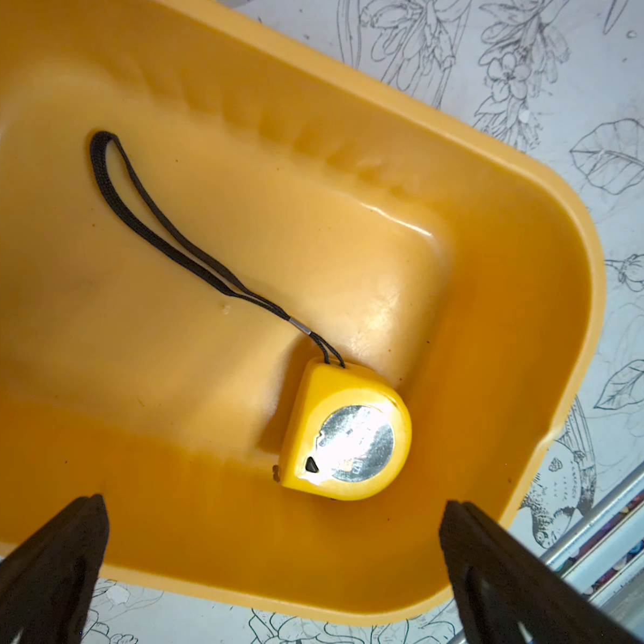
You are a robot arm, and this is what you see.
Check: the yellow tray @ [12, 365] lies to the left of the end effector? Return a boolean. true
How far forward along the gripper's axis does the yellow tray sit relative to the gripper's fingertips? Report lengths in cm. 7.4 cm
